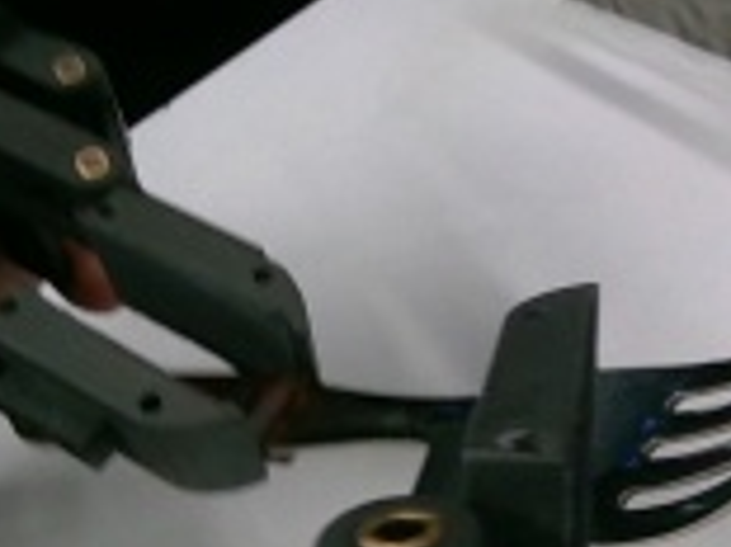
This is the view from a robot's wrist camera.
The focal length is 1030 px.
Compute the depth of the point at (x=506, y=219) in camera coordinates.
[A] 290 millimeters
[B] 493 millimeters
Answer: A
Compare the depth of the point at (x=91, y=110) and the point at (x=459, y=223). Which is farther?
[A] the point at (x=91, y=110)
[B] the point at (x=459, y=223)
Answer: B
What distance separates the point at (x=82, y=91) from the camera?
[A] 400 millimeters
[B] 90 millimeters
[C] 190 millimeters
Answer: C
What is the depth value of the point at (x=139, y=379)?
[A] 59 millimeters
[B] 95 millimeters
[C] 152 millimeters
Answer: C
